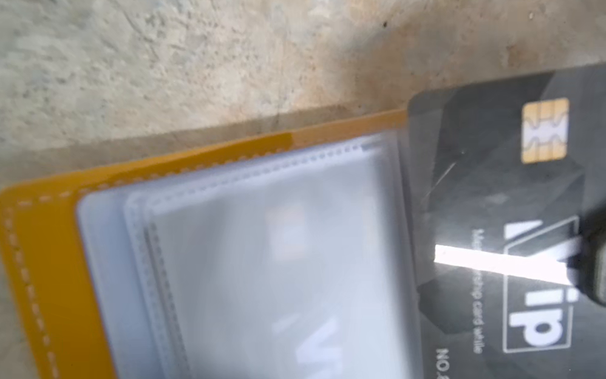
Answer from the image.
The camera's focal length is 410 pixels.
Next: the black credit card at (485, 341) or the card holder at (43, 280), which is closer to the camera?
the card holder
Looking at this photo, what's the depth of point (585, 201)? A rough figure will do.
about 91mm
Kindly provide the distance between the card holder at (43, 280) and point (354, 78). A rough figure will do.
about 76mm
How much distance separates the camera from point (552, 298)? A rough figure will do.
about 95mm
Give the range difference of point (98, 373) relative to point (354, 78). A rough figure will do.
about -22mm
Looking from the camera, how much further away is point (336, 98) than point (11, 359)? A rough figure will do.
about 26mm
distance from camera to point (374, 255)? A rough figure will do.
about 99mm
